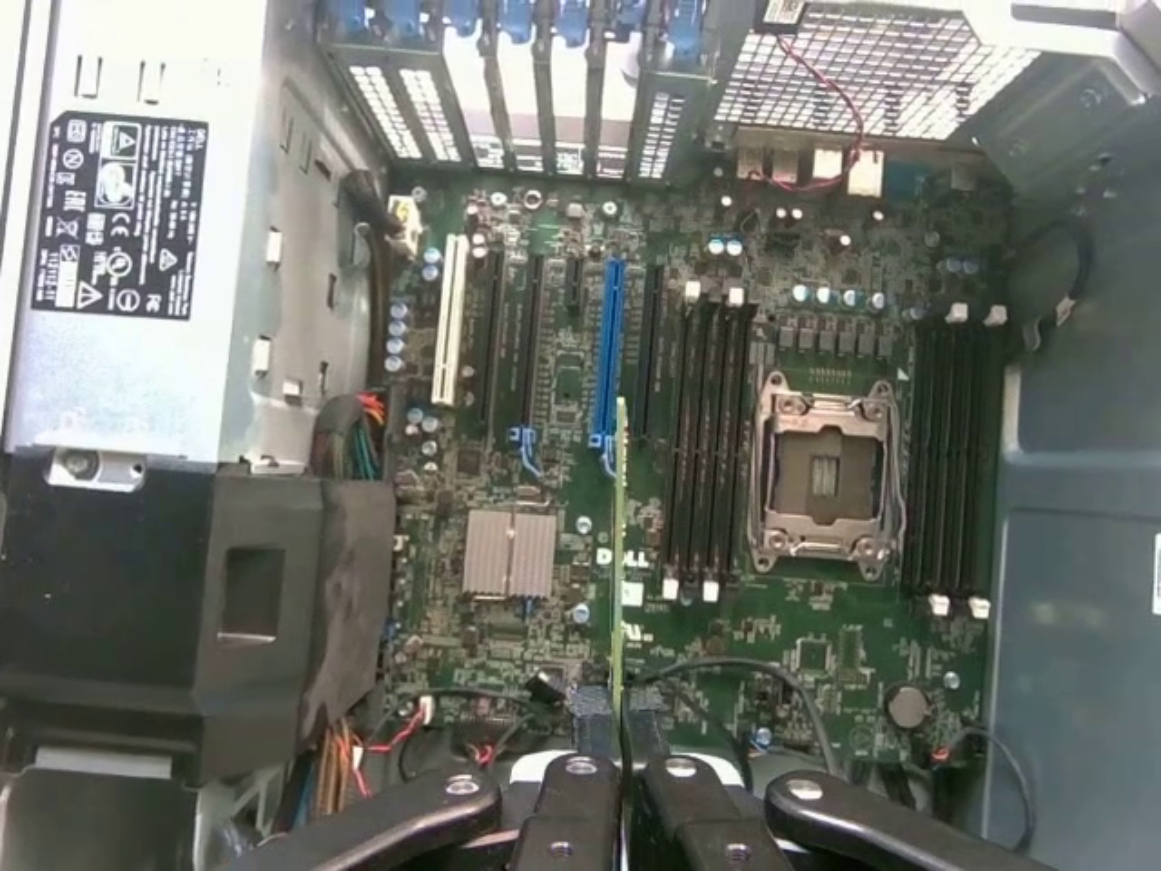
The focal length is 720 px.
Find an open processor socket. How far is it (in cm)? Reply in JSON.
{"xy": [824, 478], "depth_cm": 36.4}
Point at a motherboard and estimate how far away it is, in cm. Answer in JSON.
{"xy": [760, 636], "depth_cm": 36.4}
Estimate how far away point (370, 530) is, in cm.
30.2
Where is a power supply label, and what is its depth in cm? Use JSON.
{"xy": [115, 213], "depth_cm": 22.3}
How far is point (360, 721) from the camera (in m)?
0.331
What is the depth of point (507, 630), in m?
0.363
